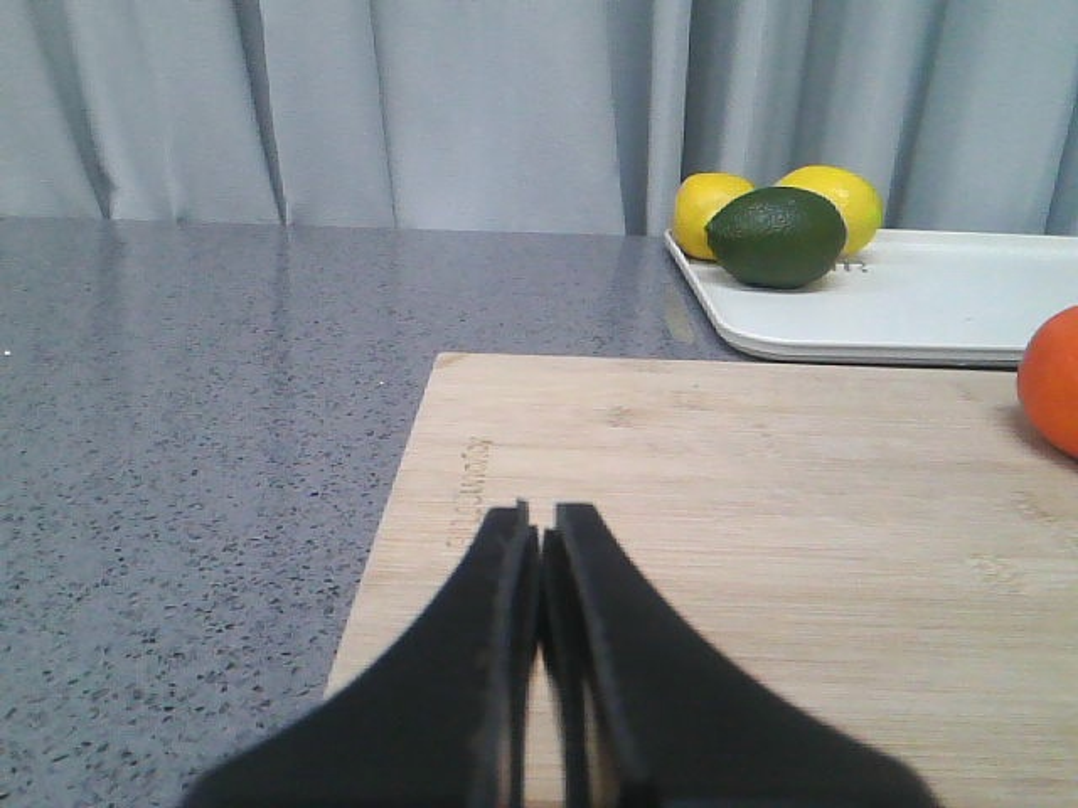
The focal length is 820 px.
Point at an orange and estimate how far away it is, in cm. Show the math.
Pixel: (1053, 379)
Endpoints: (1047, 320), (1047, 441)
Size in pixels = 441 − 320 = 121 px
True size ≈ 4.8 cm
Depth = focal length × true size ÷ size in pixels = 820 × 4.8 ÷ 121 = 32.5 cm
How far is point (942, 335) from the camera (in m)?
0.470
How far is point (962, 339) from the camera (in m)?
0.466
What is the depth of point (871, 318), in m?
0.491
